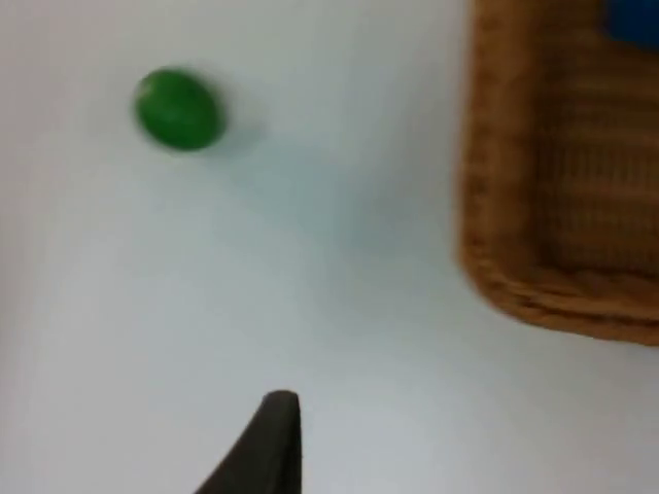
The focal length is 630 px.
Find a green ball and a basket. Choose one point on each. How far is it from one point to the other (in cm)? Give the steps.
Green ball: at (177, 108), depth ~ 31.9 cm
Basket: at (559, 177), depth ~ 30.7 cm
Gap in the image plane ~ 19.2 cm
Depth gap = 31.9 - 30.7 = 1.2 cm
Straight-line distance = sqrt(gap in the image plane**2 + depth gap**2) = sqrt(19.2**2 + 1.2**2) = 19.2 cm
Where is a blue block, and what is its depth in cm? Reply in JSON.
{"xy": [625, 21], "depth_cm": 28.5}
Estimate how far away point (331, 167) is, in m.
0.335
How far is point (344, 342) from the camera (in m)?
0.325
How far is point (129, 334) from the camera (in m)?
0.339
